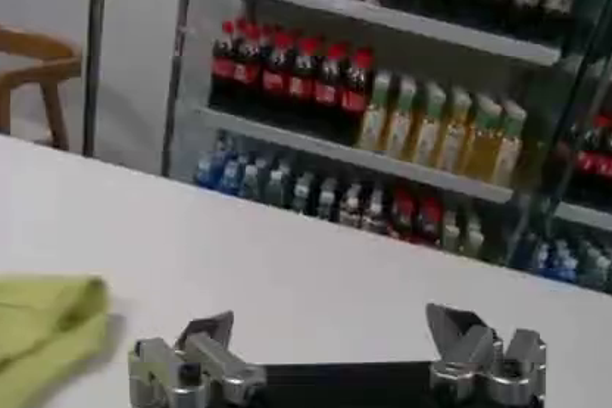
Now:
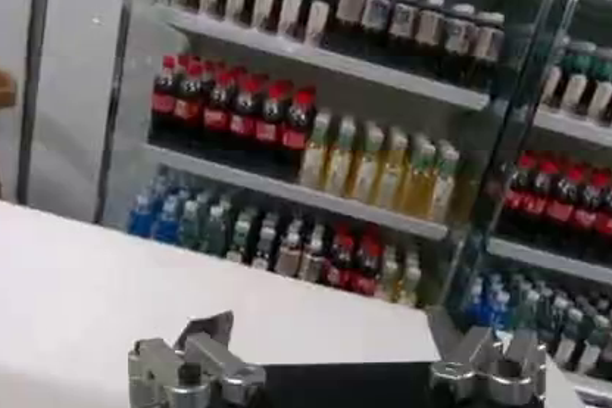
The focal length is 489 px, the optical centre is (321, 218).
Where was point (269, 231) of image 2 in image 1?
[329, 196]
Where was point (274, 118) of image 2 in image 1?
[333, 80]
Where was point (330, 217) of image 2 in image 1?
[390, 181]
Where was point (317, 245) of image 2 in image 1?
[376, 209]
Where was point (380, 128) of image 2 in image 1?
[442, 88]
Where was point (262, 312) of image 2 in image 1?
[338, 266]
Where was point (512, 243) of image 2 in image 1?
[582, 207]
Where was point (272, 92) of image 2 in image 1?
[331, 53]
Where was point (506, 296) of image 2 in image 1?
[574, 262]
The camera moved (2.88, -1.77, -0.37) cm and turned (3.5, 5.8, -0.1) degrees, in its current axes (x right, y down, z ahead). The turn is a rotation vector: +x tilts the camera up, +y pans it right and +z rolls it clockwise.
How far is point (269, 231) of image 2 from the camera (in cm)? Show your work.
Match in image 1: (329, 196)
Lens distortion: small
With the camera's turn undone = (329, 196) rotated by (-3.5, -5.8, 0.1) degrees = (279, 226)
Parallax in x = 279 - 269 = 10 px
Pixels from centre = 279 - 321 = -42 px
Depth = (focal length * move right - pixels from centre * move ahead) / parallax = (489 * 2.88 - (-42) * (-0.37)) / 10 = (1408.32 - 15.54) / 10 = 1392.78 / 10 = 139.3 cm
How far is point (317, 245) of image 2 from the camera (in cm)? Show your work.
Match in image 1: (376, 209)
Lens distortion: small
With the camera's turn undone = (376, 209) rotated by (-3.5, -5.8, 0.1) degrees = (326, 239)
Parallax in x = 326 - 317 = 9 px, too small to triangulate
Depth ~ 138.5 cm
